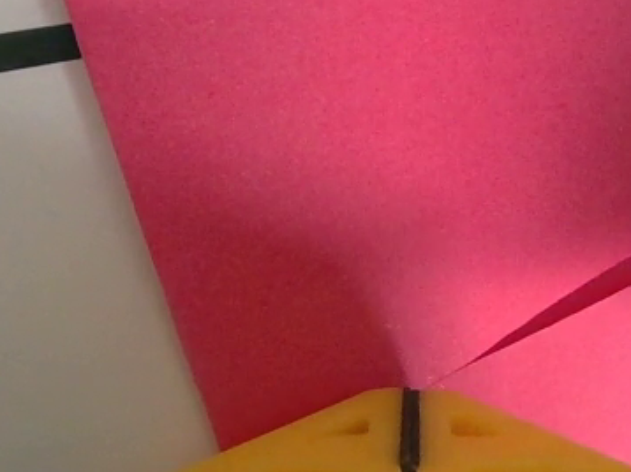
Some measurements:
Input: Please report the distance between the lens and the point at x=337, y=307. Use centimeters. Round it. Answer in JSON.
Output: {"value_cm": 9}
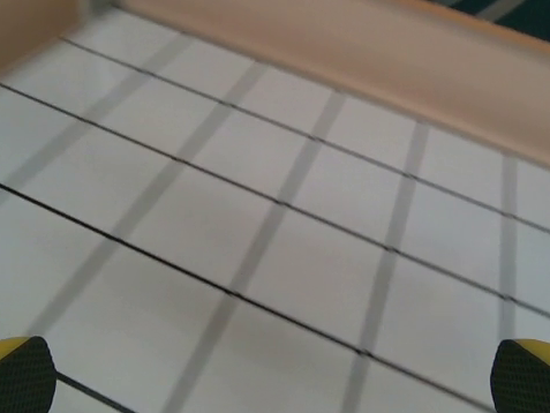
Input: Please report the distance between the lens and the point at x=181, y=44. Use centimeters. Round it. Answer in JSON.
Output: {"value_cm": 54}
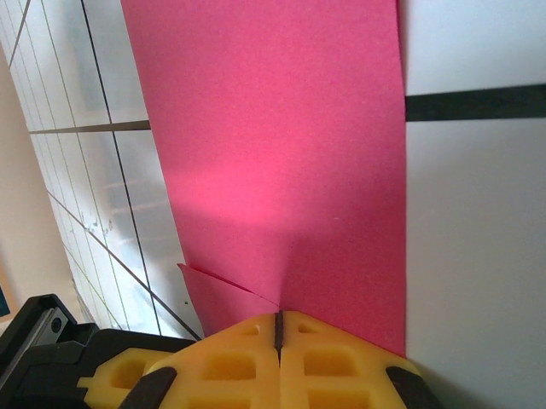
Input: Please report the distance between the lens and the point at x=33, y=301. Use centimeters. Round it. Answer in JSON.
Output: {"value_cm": 14}
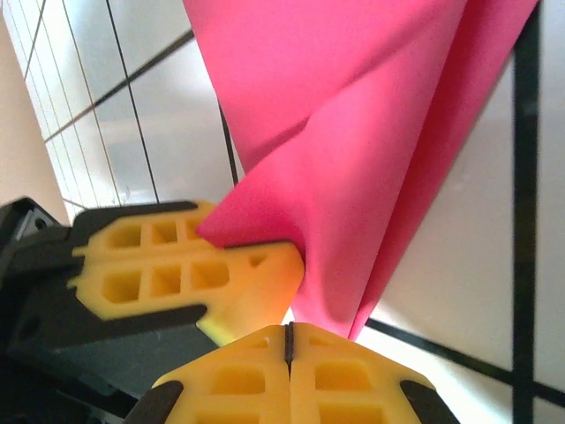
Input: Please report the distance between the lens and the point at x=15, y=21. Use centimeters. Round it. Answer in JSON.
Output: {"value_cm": 46}
